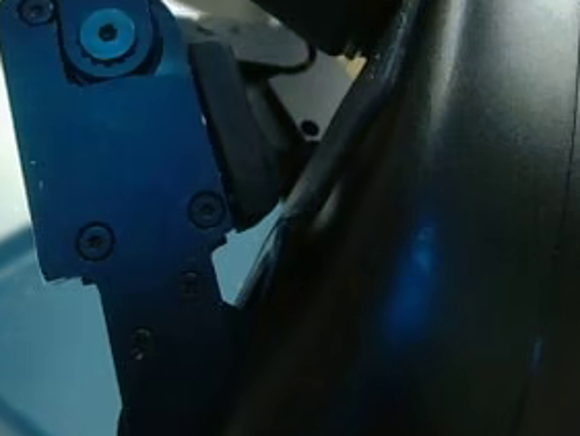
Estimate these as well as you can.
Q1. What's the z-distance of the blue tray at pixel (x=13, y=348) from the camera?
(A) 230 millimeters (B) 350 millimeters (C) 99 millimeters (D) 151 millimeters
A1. (A)

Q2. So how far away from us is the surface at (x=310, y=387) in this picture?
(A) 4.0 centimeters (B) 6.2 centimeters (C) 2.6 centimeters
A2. (B)

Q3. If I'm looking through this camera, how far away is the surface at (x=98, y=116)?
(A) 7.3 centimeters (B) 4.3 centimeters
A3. (A)

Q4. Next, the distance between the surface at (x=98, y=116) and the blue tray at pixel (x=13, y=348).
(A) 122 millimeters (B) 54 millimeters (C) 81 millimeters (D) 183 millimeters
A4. (D)

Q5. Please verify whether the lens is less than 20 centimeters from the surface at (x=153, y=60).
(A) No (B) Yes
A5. (B)

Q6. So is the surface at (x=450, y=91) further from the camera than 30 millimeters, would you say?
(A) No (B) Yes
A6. (B)

